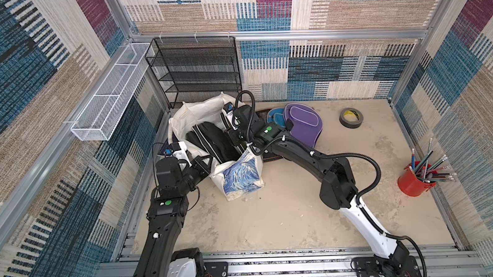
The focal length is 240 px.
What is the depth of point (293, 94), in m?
1.24
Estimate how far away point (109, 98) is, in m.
0.78
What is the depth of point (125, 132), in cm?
92.3
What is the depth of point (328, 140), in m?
1.07
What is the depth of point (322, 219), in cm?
85.6
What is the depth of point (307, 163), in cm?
63.0
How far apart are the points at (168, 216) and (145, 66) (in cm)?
57.7
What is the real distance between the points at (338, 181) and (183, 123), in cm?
60.0
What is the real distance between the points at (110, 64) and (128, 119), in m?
0.22
